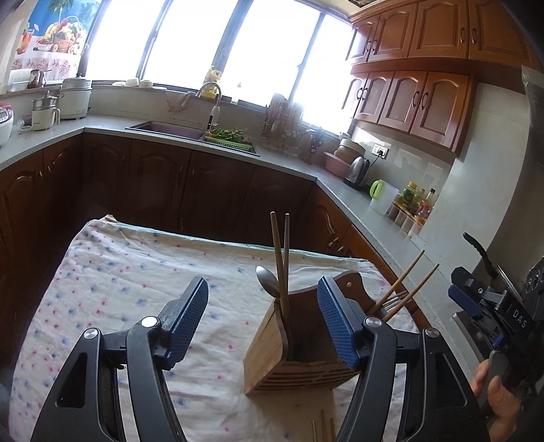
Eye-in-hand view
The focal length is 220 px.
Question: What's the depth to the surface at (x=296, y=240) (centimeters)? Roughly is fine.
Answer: around 130 centimeters

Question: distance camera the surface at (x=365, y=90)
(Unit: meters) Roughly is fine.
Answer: around 1.27 meters

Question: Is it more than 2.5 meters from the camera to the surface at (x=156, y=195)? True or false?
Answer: false

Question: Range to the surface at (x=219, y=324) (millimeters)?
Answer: around 297 millimeters

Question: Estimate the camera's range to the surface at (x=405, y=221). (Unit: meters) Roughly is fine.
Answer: around 0.95 meters

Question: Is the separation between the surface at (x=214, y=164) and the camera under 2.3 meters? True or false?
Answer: true

